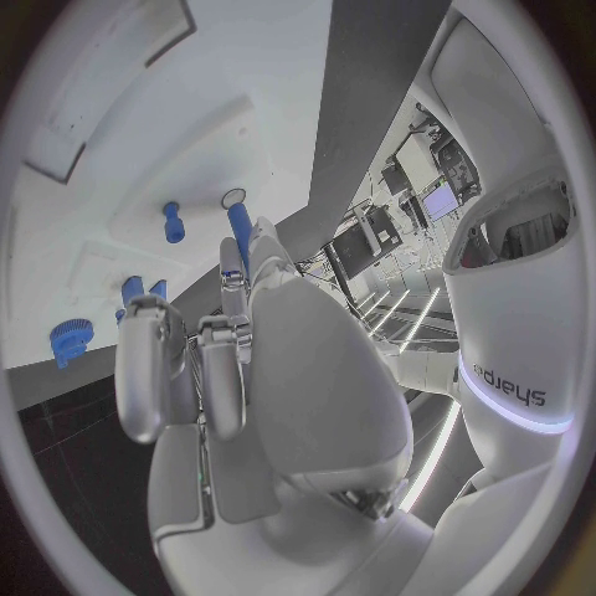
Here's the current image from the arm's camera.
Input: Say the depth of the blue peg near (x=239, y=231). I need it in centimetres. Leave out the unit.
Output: 12.7
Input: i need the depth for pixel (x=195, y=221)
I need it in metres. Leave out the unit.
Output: 0.121
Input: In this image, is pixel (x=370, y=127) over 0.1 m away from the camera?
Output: Yep.
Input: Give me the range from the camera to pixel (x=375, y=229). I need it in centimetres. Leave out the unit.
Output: 117.9
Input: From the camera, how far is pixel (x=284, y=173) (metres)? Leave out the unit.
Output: 0.139
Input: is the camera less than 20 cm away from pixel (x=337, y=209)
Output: Nope.
